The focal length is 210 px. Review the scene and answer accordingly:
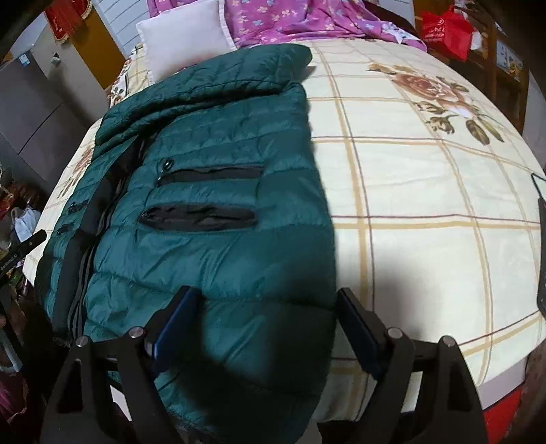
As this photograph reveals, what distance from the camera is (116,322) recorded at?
11.8 centimetres

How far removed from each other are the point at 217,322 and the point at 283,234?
61 millimetres

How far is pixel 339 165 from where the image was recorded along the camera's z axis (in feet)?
0.552

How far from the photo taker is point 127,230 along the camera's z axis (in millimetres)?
158

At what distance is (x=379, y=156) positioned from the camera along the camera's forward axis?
16.1 centimetres

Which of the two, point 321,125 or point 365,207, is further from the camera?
point 321,125

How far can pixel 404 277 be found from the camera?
111 mm

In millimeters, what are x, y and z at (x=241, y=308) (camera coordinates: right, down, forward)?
(-11, 38, 99)

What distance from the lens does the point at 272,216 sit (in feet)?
0.422

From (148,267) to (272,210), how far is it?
0.097m

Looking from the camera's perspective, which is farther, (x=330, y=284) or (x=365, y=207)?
(x=365, y=207)

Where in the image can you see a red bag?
[443, 29]

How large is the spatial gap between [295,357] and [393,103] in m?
0.296

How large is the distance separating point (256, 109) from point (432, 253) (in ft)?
0.714

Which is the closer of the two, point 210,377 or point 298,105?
point 210,377

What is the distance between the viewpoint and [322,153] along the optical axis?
7.09 inches

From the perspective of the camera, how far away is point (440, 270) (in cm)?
10.2

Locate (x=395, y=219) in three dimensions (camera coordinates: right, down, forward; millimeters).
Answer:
(96, -10, 131)
